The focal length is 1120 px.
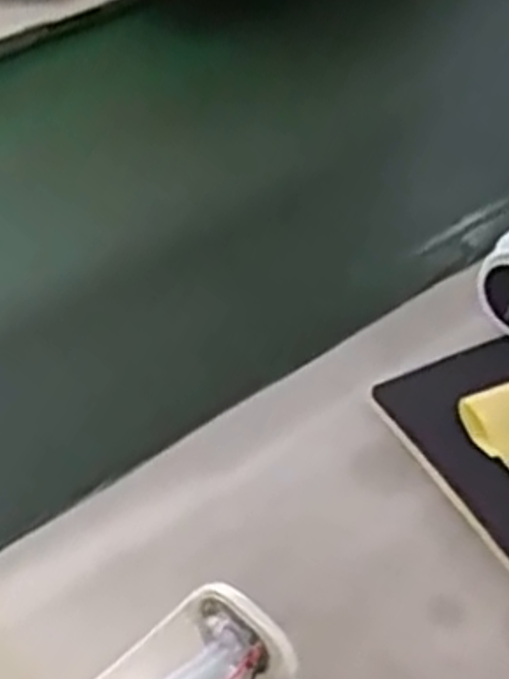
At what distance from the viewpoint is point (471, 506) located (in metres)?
0.560

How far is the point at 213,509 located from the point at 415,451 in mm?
111

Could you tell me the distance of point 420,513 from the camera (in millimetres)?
558

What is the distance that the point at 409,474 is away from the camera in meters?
0.574

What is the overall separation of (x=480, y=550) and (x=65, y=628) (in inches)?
7.96

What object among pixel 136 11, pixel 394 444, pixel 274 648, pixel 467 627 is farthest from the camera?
pixel 136 11

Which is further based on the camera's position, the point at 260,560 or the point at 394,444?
the point at 394,444

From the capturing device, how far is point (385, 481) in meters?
0.572

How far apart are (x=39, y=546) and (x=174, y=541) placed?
0.066 meters

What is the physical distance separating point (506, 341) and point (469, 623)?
7.02 inches

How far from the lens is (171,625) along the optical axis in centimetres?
48.8

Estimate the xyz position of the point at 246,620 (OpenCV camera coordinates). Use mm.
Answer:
(-3, 120, 474)

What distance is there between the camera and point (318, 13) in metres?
1.080

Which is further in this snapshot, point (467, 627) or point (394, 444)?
point (394, 444)

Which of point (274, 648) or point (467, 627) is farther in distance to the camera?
point (467, 627)

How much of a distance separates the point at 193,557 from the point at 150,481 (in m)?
0.061

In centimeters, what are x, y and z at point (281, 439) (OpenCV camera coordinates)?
(1.4, 5.4, 59.9)

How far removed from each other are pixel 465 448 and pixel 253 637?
16.2 cm

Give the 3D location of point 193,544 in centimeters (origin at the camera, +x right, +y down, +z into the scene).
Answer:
(-2.9, 10.0, 53.7)

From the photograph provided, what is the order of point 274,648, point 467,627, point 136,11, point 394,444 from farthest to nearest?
point 136,11, point 394,444, point 467,627, point 274,648

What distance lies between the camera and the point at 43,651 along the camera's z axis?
1.640ft

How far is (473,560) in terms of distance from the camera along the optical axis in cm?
54.1

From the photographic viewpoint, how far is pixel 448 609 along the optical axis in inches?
20.83
